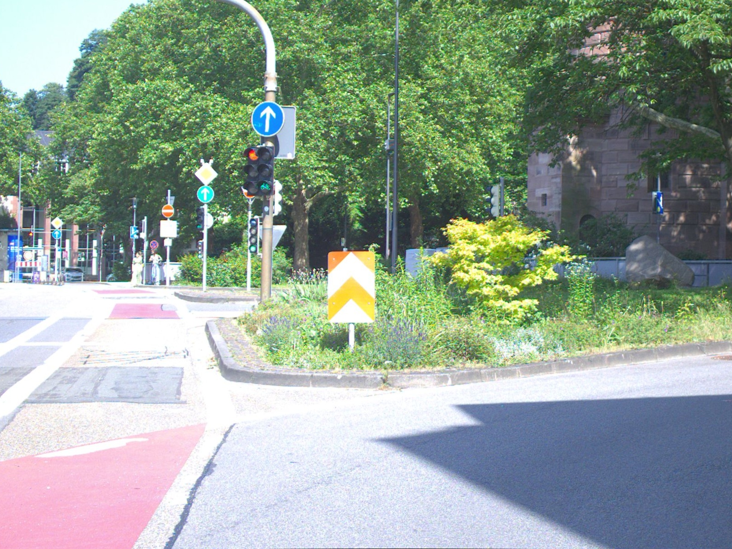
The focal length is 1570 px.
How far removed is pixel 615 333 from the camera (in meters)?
19.4

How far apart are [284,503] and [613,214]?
175 ft

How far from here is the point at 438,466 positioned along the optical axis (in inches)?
417

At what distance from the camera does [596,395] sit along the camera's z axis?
599 inches

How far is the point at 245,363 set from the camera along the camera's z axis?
57.1 ft

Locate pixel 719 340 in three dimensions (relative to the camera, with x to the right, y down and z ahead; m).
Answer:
(4.49, 0.83, 19.84)

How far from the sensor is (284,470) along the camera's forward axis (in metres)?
10.6

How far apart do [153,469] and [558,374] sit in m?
7.69

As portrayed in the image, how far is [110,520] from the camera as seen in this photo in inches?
342

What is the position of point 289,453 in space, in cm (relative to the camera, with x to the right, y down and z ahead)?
(-54, 126, 1113)

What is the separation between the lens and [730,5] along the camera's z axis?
20.0 meters

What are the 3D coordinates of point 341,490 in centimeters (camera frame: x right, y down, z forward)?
(-15, 133, 972)

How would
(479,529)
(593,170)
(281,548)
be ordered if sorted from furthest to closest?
(593,170)
(479,529)
(281,548)

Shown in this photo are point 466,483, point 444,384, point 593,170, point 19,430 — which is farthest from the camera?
point 593,170

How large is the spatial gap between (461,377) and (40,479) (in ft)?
22.5

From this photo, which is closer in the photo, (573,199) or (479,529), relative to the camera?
(479,529)

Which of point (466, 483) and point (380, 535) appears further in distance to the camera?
point (466, 483)

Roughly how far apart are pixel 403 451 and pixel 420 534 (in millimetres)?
2948

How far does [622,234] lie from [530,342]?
38.4 meters

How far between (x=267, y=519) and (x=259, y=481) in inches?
51.7

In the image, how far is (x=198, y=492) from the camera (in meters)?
9.61

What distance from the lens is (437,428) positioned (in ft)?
41.3

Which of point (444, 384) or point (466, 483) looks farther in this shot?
point (444, 384)
